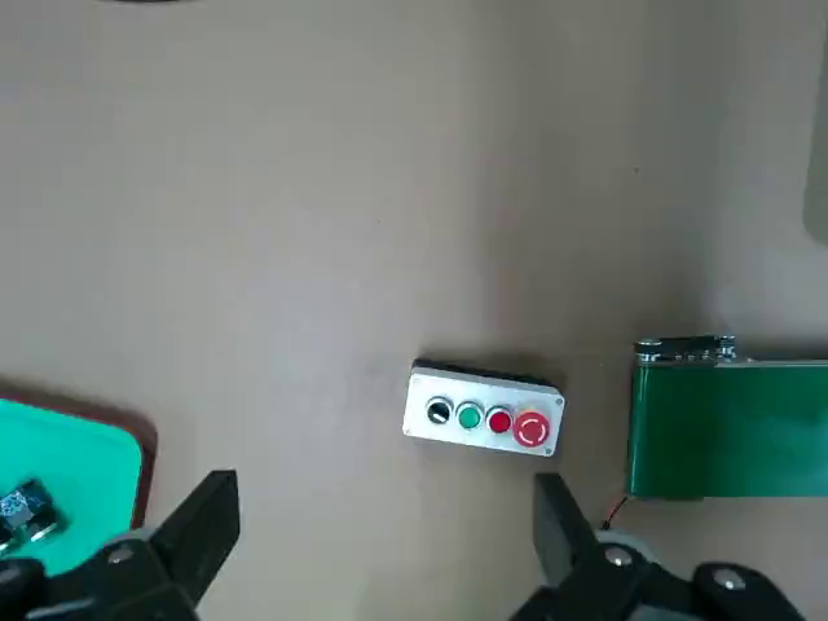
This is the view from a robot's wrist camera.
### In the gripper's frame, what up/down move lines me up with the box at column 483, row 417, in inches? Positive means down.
4.1

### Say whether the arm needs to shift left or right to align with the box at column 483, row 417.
right

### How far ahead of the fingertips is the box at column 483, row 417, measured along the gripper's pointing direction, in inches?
14.8

